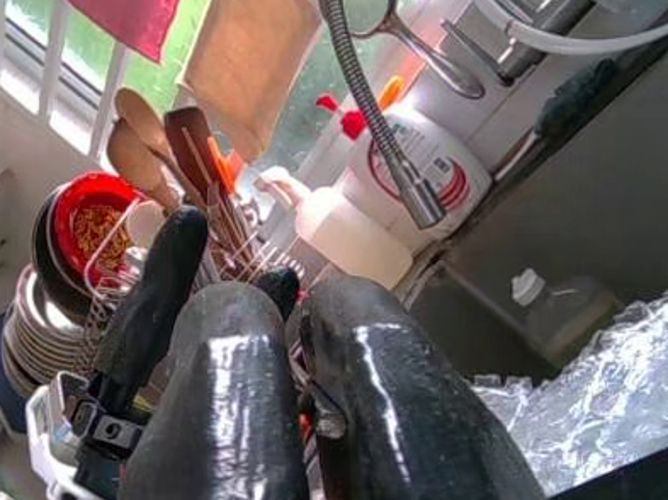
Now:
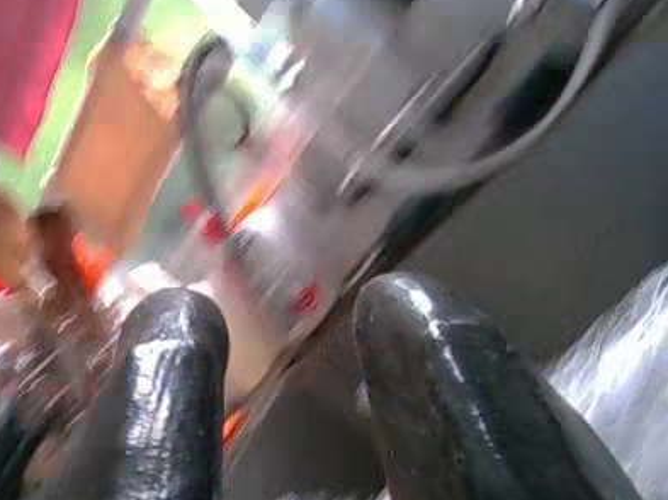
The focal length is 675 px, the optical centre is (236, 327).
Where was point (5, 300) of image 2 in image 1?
[143, 204]
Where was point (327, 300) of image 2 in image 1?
[476, 191]
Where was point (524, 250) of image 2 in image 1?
out of view
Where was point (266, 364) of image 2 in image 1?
[405, 265]
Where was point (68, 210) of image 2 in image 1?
[203, 108]
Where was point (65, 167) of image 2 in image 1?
[198, 63]
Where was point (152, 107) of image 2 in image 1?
out of view
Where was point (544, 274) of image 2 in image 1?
out of view
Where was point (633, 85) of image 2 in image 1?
out of view
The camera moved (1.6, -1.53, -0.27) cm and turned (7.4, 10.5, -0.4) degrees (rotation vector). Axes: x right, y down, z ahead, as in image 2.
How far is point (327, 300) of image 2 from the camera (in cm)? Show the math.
Match in image 1: (476, 191)
Lens distortion: small
With the camera's turn undone = (476, 191) rotated by (-7.4, -10.5, 0.4) degrees = (341, 285)
Shift in y = 285 − 300 = -15 px
Pixels from centre = 285 − 327 = -42 px
Depth = (focal length × move down − pixels from centre × move ahead) / shift = (675 × (-1.53) − (-42) × (-0.27)) / (-15) = (-1032.75 − 11.34) / (-15) = -1044.09 / (-15) = 69.6 cm
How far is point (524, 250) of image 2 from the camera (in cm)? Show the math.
Match in image 1: out of view, so can't triangulate
Depth by eye ≈ 53.8 cm
